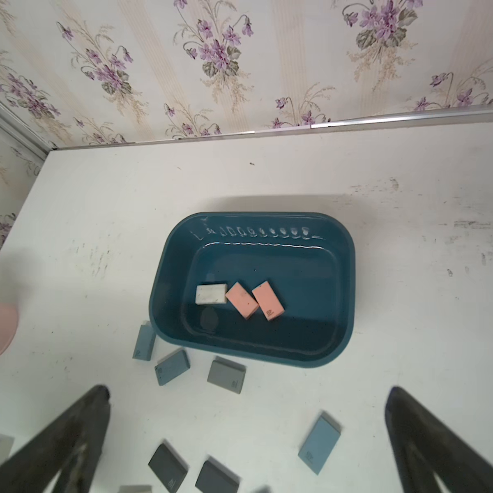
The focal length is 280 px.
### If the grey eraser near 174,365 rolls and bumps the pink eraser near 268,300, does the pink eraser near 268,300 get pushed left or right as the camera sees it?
right

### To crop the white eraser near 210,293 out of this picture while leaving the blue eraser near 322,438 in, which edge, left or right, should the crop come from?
left

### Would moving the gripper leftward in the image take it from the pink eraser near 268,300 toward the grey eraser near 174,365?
yes

